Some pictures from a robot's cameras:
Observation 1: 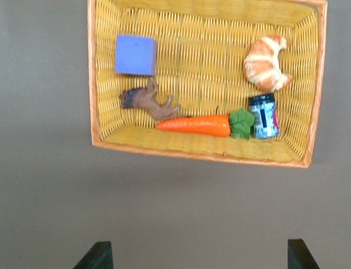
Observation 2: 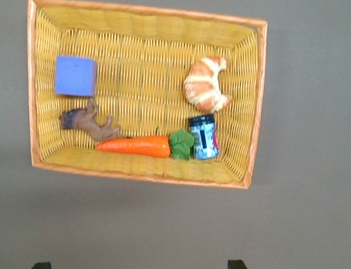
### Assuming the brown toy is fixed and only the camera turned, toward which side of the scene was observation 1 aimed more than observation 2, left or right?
left

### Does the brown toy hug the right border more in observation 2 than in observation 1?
no

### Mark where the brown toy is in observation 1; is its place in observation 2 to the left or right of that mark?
left

